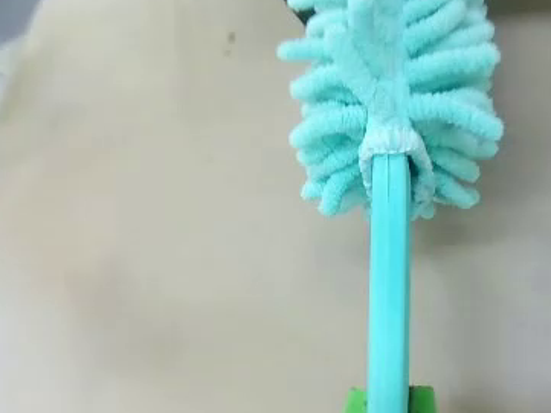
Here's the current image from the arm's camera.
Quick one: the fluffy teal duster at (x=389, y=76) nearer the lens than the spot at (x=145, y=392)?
yes
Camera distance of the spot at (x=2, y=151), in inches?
approx. 19.2 inches
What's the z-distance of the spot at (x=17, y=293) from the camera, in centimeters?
approx. 40.4 centimeters
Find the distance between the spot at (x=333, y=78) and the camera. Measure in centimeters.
approx. 14.1 centimeters
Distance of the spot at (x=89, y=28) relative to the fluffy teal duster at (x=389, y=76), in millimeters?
approx. 415 millimeters
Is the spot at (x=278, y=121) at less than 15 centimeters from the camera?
no
